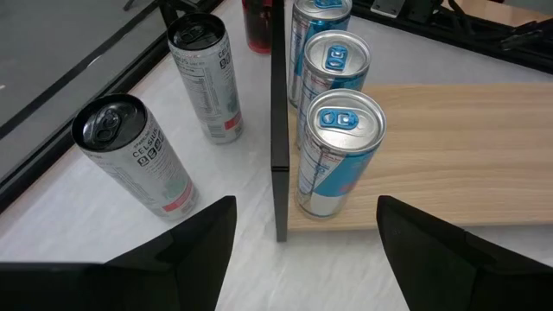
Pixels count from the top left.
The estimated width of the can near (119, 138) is 53 millimeters.
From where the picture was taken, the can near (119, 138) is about 200 millimeters away.
